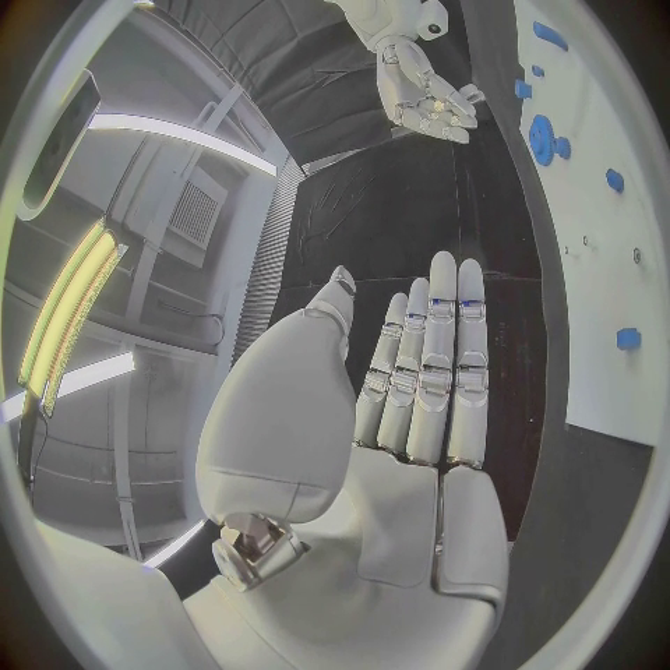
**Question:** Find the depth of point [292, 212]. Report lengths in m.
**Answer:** 1.32 m

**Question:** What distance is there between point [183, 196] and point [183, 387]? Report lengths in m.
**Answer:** 1.60 m

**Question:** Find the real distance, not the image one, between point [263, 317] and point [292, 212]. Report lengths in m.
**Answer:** 0.68 m

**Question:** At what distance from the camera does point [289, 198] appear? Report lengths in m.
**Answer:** 1.52 m

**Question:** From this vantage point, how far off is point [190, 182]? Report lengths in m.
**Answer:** 1.44 m

